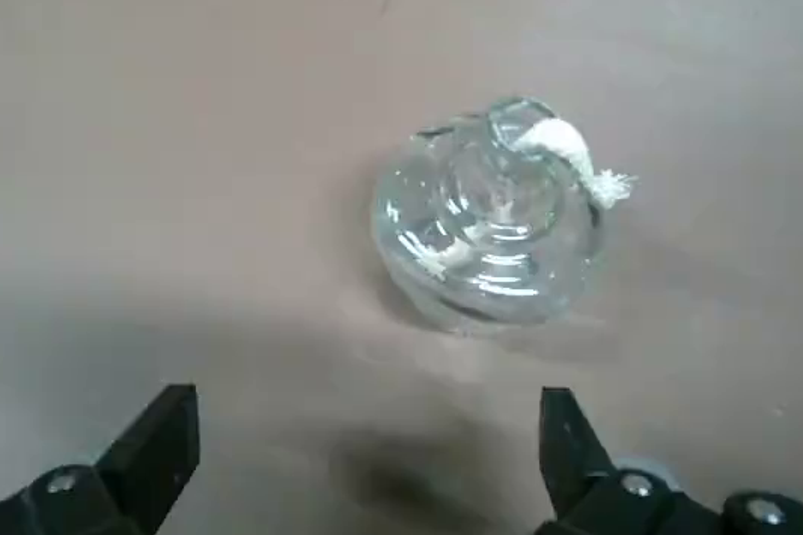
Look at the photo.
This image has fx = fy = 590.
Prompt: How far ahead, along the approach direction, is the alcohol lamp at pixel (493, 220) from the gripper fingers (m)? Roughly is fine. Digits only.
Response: 0.06

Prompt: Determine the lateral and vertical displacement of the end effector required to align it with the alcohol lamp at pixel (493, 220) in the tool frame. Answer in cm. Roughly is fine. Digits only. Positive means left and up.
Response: (-4, 4)

